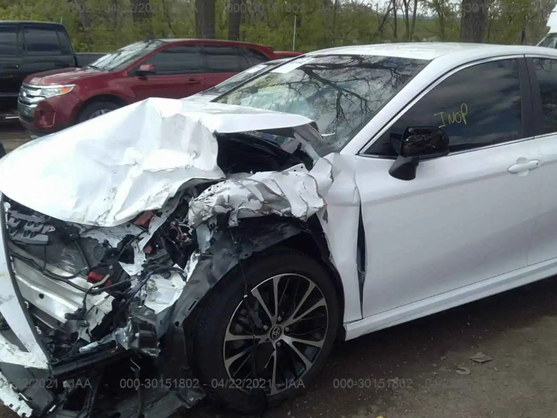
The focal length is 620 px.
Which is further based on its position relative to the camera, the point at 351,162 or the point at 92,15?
the point at 92,15

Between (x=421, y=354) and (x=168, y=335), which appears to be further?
(x=421, y=354)

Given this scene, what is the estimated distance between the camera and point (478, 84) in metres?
3.65

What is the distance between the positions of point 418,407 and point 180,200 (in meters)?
1.58

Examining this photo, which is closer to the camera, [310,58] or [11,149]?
[310,58]

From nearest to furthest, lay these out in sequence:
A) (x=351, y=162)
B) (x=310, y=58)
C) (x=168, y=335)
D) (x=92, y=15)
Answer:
(x=168, y=335) → (x=351, y=162) → (x=310, y=58) → (x=92, y=15)

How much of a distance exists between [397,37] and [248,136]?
2628 centimetres

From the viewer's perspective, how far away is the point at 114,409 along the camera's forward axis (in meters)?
2.89

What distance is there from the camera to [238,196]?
2701 mm

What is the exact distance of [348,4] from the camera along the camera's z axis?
83.9ft

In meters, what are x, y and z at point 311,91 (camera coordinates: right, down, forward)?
(0.20, -0.71, 3.80)

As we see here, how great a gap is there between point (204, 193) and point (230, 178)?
0.21 m

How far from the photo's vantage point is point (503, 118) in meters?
3.70

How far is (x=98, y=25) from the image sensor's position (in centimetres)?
2040

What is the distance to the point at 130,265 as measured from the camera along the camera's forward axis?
2.89m

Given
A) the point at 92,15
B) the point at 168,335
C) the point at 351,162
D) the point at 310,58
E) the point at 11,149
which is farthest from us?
the point at 92,15

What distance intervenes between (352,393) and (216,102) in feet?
6.57

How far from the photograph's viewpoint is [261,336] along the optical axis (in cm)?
291

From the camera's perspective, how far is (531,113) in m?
3.82

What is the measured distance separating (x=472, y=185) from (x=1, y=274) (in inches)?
94.6

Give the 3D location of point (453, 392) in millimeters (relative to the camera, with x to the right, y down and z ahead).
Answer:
(932, 980, 3241)

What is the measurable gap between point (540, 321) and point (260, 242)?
2282 millimetres

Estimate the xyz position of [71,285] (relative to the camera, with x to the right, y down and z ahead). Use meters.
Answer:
(-0.94, 0.35, 2.92)
